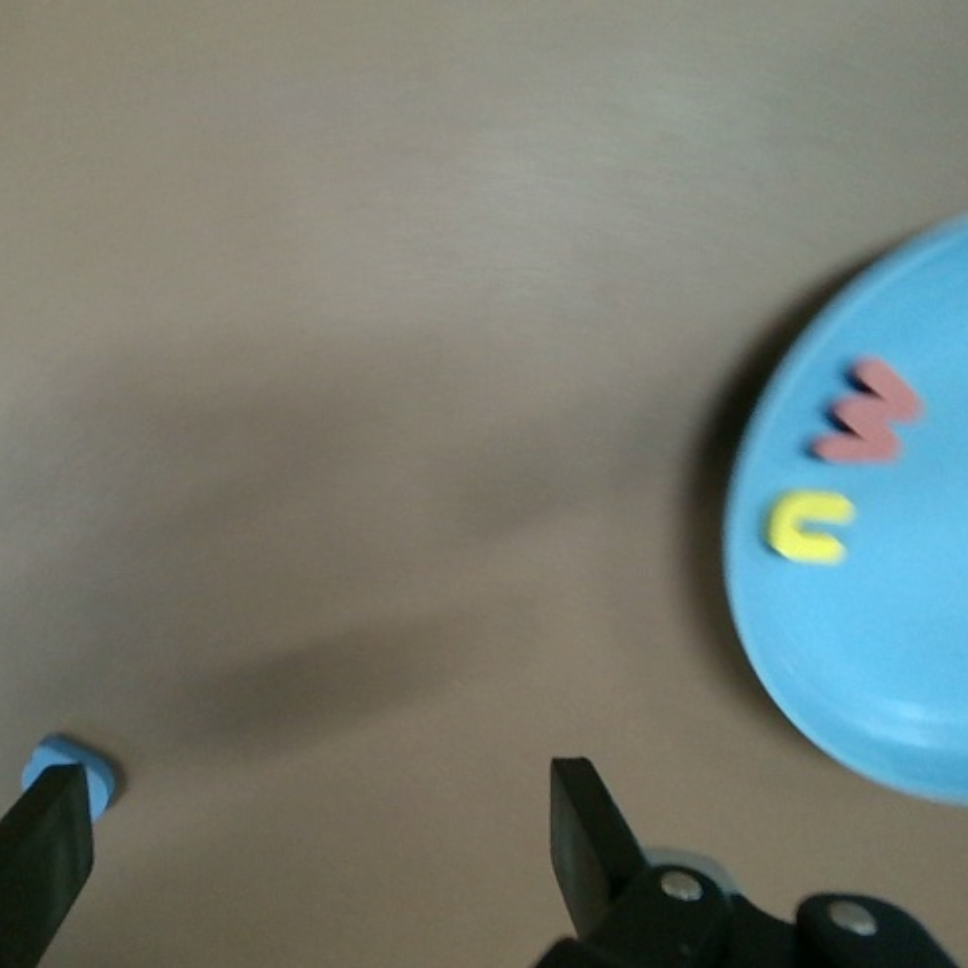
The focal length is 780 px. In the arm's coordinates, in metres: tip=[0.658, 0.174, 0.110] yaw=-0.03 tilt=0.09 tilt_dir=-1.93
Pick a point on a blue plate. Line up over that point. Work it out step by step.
Blue plate: at (868, 539)
Where the gripper would land: (349, 591)
Offset right in the image ≈ 0.179 m
Offset up in the image ≈ 0.018 m
Image right, in the arm's axes = (cos(yaw), sin(yaw)) = (cos(-0.03), sin(-0.03)) = (1.000, -0.030)
Image up, in the arm's axes = (-sin(yaw), cos(yaw)) = (0.030, 1.000)
Move = offset right × image right + offset up × image up = 0.179 × (1.000, -0.030) + 0.018 × (0.030, 1.000) = (0.180, 0.013) m
Goal = tip + move = (0.658, 0.174) + (0.180, 0.013) = (0.838, 0.187) m
Length of the move = √(0.180² + 0.013²) = 0.180 m
Lined up to begin with (within 0.02 m)? 0.180 ≥ 0.02, so no
